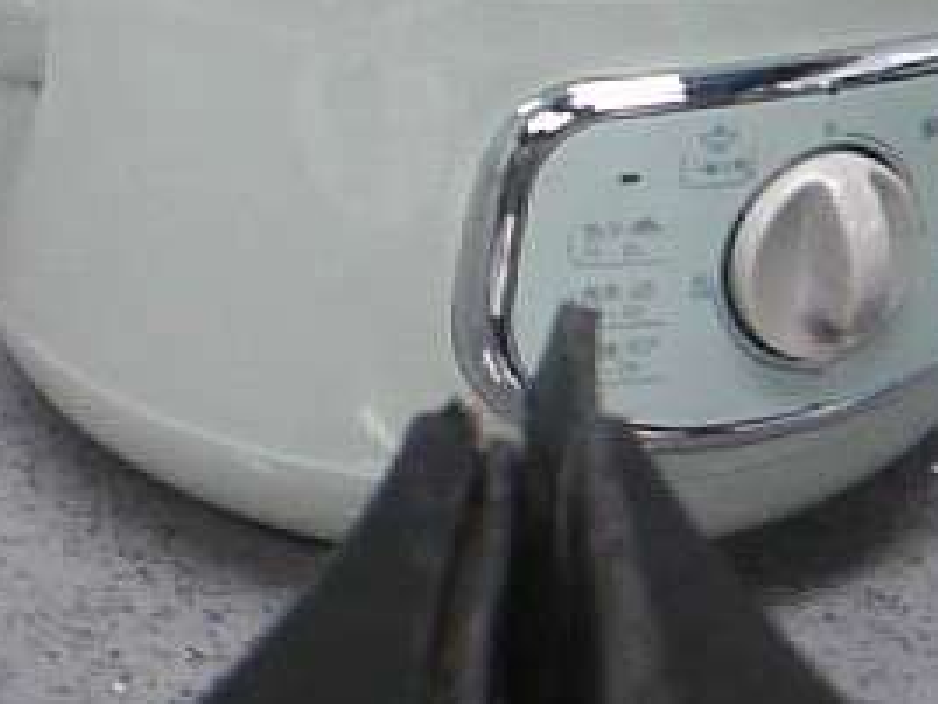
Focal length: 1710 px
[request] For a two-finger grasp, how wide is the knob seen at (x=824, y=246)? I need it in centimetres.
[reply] About 4 cm.
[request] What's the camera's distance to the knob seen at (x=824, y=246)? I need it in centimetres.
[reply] About 30 cm.
